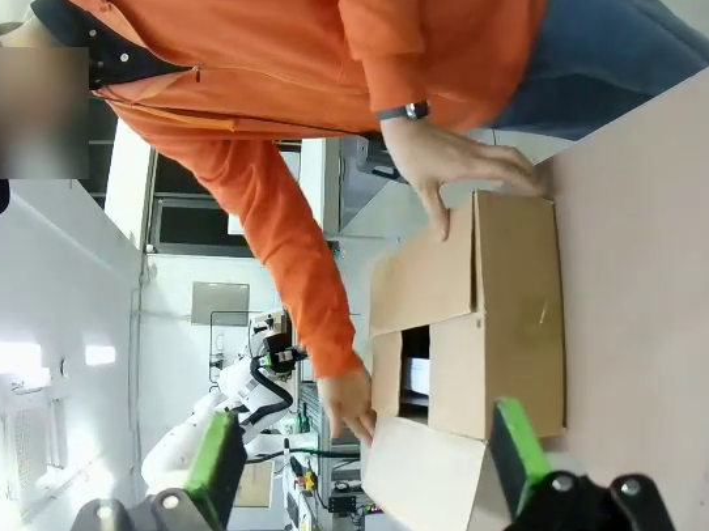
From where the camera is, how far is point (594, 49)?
57.4 centimetres

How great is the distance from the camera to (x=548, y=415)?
0.45 metres

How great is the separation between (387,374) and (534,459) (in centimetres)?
59.5

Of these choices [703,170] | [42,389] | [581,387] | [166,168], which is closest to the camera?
[703,170]

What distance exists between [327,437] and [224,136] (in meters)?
1.95

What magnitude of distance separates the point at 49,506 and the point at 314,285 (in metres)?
3.09

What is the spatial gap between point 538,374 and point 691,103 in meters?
0.30

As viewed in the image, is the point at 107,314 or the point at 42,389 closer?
the point at 42,389

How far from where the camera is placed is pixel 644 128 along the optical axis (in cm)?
36.0

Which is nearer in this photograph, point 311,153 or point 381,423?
point 381,423

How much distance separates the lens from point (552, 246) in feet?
1.55

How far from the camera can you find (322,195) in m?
1.85

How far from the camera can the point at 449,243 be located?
1.629 feet

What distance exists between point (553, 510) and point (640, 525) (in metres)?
0.02

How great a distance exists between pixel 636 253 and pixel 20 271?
3.02 m

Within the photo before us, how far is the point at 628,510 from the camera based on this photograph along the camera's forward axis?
0.08 meters

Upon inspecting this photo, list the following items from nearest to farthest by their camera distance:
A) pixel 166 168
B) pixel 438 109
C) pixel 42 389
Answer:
pixel 438 109 → pixel 42 389 → pixel 166 168

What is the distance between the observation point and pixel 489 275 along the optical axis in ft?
1.46

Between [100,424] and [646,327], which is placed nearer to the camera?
[646,327]

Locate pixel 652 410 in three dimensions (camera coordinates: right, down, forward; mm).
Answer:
(255, 121, 337)

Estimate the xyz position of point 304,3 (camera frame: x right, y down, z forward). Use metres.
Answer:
(-0.053, -0.286, 0.461)

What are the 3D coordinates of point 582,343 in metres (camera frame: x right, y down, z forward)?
(0.229, 0.076, 0.434)

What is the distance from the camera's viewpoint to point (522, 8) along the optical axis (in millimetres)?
528
